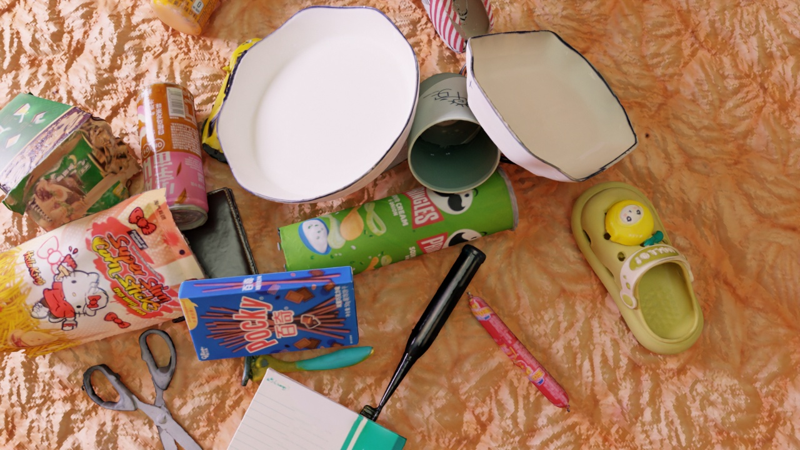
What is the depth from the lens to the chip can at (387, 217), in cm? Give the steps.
Edge pixels: (285, 259), (515, 194)
Real size across the line of sight ≈ 24.2 cm
Apparent size = √((515 - 285)² + (259 - 194)²) = 239 px
Focal length ≈ 570 px
Depth = focal length × real size / apparent size = 570 × 24.2 / 239 = 57.7 cm
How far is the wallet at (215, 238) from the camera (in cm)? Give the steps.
Edge pixels: (209, 191), (236, 276)
Real size across the line of sight ≈ 9.2 cm
Apparent size = √((236 - 209)² + (276 - 191)²) = 89 px
Depth = focal length × real size / apparent size = 570 × 9.2 / 89 = 58.9 cm
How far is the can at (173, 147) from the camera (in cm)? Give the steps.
Edge pixels: (161, 82), (180, 230)
Real size across the line of sight ≈ 15.3 cm
Apparent size = √((180 - 161)² + (230 - 82)²) = 149 px
Depth = focal length × real size / apparent size = 570 × 15.3 / 149 = 58.5 cm
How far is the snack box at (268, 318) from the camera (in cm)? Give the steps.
Edge pixels: (185, 321), (356, 306)
Real size across the line of sight ≈ 16.2 cm
Apparent size = √((356 - 185)² + (321 - 306)²) = 172 px
Depth = focal length × real size / apparent size = 570 × 16.2 / 172 = 53.7 cm
